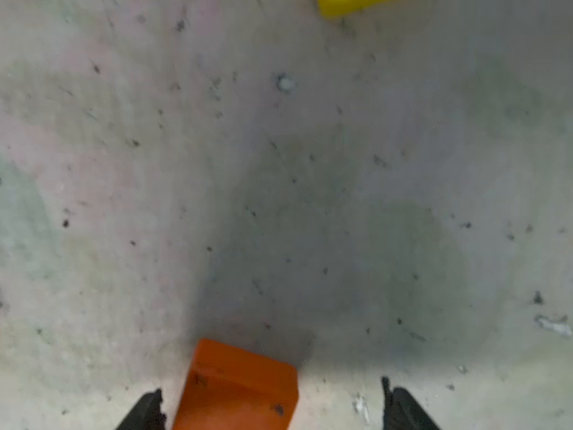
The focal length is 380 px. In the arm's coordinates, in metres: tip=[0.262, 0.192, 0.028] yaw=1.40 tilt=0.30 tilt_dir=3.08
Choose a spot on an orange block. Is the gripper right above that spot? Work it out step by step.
Orange block: pixel (239, 399)
Spot straight below the gripper: (266, 405)
Offset right in the picture ≈ -0.007 m
Offset up in the picture ≈ 0.002 m
Picture right, in the arm's axes = (cos(yaw), sin(yaw)) = (cos(1.40), sin(1.40)) = (0.170, 0.985)
Picture up, in the arm's axes = (-sin(yaw), cos(yaw)) = (-0.985, 0.170)
Move = offset right × picture right + offset up × picture up = -0.007 × (0.170, 0.985) + 0.002 × (-0.985, 0.170) = (-0.003, -0.007) m
Goal = tip + move = (0.262, 0.192) + (-0.003, -0.007) = (0.259, 0.185) m
Distance to move = √((-0.003)² + (-0.007)²) = 0.008 m
Lined up (within 0.02 m)? 0.008 < 0.02, so yes
